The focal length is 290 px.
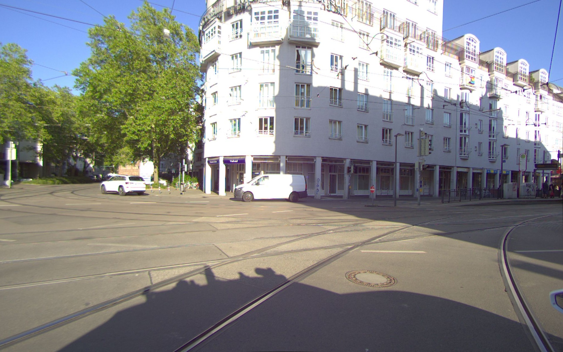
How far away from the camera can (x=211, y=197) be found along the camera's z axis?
41.2ft

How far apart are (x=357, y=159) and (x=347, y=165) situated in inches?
220

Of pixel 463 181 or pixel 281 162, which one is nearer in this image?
pixel 281 162

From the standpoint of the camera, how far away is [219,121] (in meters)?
26.3

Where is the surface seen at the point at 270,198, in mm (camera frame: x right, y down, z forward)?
(-663, 957, 14265)

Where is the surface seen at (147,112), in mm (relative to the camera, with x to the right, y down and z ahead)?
(-13903, -6482, 29540)

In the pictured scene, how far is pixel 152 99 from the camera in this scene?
102 feet

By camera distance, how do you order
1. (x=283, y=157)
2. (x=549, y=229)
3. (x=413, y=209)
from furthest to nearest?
1. (x=283, y=157)
2. (x=413, y=209)
3. (x=549, y=229)

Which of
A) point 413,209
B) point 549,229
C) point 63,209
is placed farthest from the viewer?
point 413,209

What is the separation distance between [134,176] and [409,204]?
66.0ft

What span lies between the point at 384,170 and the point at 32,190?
30165 millimetres

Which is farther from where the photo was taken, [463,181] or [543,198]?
[463,181]

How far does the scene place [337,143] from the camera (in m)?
25.2

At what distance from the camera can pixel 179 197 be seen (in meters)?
12.0

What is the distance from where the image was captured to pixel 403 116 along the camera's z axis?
29440 mm

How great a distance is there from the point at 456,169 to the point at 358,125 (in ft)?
71.9

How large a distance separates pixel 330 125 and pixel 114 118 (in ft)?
130

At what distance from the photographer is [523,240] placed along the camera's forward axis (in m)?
6.46

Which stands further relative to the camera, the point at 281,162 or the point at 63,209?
the point at 281,162

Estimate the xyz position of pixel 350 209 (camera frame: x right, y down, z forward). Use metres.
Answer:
(2.62, 1.16, 11.26)

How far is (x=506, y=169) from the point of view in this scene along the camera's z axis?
40.6m

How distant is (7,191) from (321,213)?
35.5 feet

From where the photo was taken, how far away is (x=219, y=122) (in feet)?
86.7
